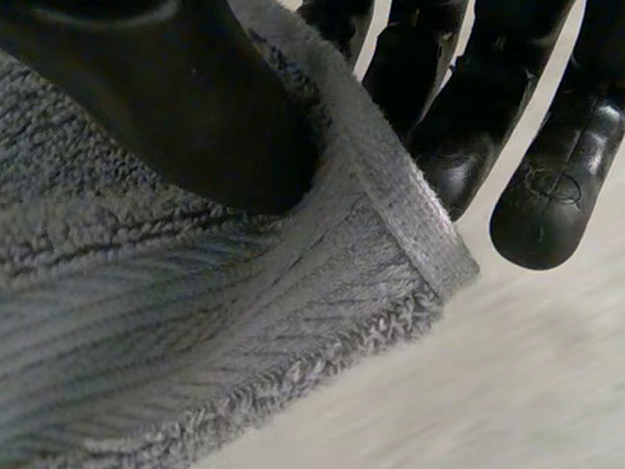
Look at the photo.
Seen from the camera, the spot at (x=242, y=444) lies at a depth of 51.4 cm.
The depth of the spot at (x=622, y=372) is 51.5 cm.
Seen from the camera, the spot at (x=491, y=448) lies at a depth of 50.3 cm.
